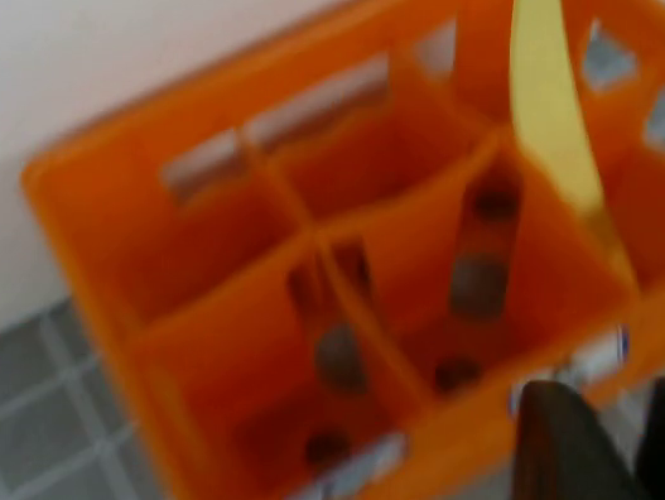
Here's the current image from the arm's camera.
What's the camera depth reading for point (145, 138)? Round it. 31 cm, roughly.
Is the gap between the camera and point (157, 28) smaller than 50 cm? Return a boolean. True
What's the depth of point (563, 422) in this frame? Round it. 10 cm.
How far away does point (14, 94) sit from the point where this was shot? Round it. About 30 cm from the camera.
